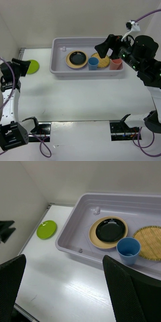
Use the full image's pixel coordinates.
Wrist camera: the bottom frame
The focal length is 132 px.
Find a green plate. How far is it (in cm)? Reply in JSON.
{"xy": [46, 229], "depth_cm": 91.2}
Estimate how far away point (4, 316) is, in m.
0.10
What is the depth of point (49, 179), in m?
0.84
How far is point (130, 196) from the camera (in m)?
0.66
